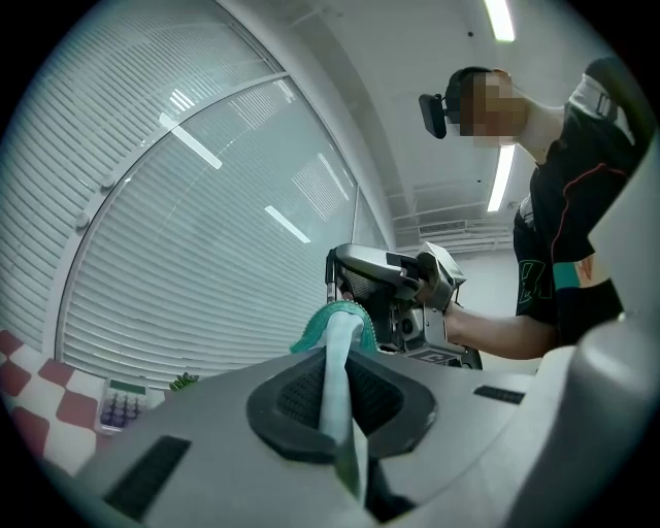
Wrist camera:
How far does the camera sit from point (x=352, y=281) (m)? Depth: 0.189 metres.
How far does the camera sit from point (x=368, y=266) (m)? Depth: 0.167 metres.
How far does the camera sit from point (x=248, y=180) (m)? Depth: 0.472 metres.
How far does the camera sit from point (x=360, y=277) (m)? Depth: 0.185 metres.
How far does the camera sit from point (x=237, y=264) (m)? Depth: 0.442 metres.
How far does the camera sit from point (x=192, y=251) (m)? Depth: 0.328 metres.
